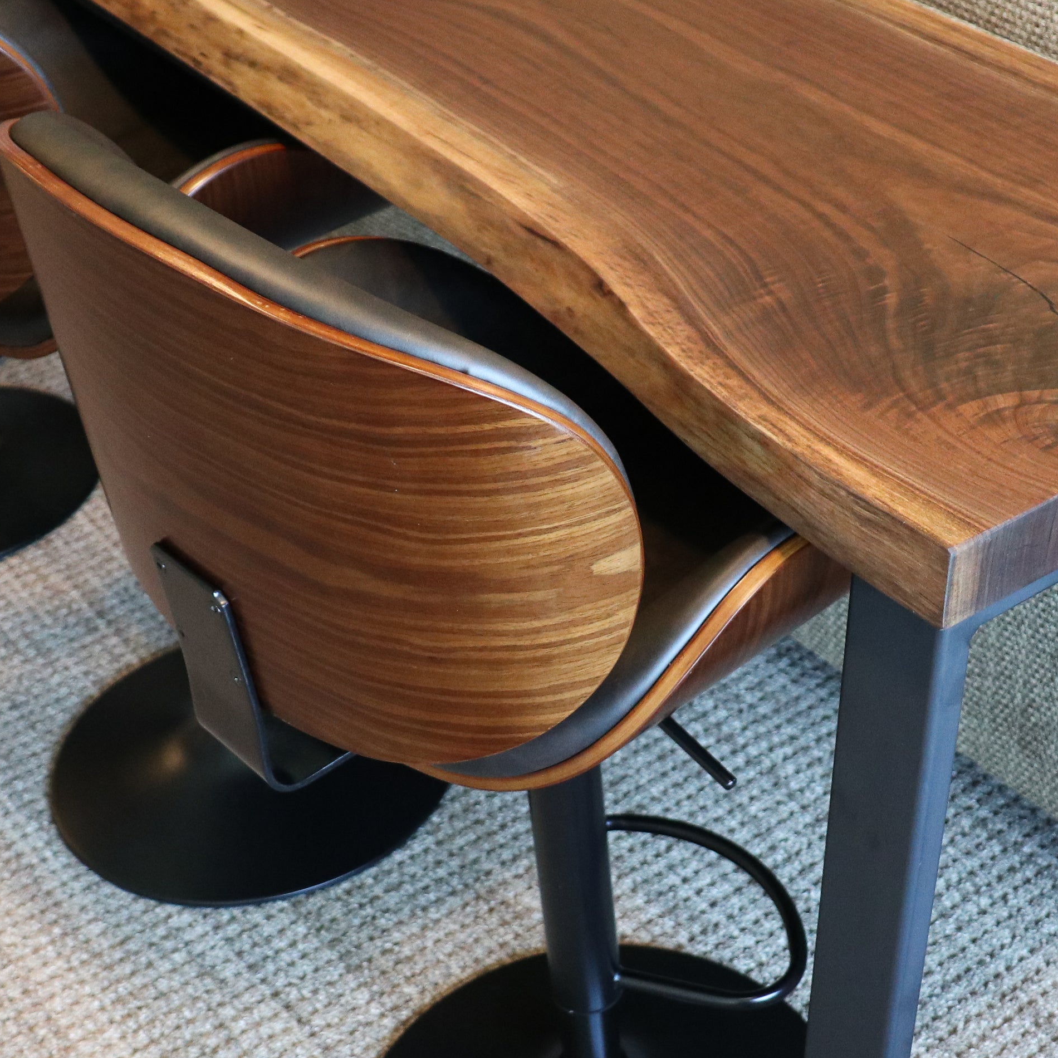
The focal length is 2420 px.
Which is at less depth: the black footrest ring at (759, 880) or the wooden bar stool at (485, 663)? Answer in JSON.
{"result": "wooden bar stool"}
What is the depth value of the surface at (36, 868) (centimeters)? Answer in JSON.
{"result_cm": 239.4}
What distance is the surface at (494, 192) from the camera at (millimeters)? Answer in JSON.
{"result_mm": 1681}
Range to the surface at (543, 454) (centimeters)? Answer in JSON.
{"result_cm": 145.3}
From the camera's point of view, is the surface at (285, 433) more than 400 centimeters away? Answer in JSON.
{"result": false}
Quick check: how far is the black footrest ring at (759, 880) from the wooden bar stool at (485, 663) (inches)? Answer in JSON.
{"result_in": 23.1}
